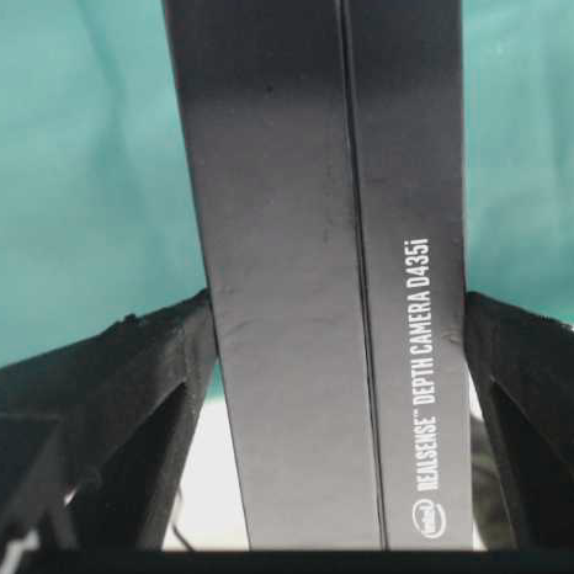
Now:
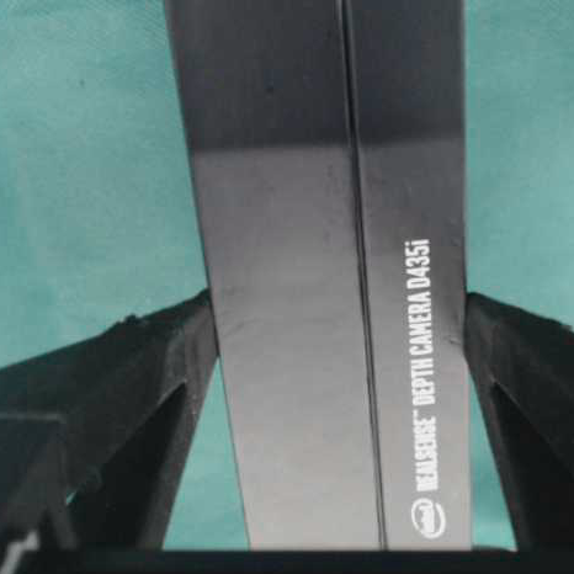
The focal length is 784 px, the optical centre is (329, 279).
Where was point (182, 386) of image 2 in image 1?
on the gripper
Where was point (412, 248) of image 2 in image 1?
moved
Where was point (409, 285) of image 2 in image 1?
moved
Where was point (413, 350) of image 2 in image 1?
moved
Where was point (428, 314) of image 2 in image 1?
moved
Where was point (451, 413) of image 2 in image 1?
moved
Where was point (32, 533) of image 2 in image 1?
on the gripper
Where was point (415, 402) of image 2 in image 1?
moved
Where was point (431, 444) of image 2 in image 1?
moved
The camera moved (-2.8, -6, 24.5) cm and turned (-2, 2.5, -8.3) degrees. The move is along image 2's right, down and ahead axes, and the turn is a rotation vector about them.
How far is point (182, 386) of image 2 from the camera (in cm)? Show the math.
Same point in image 1: it moves with the camera, so can't triangulate
Depth ≈ 14.1 cm
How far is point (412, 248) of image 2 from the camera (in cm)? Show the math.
Same point in image 1: it moved, so can't triangulate
Depth ≈ 15.0 cm
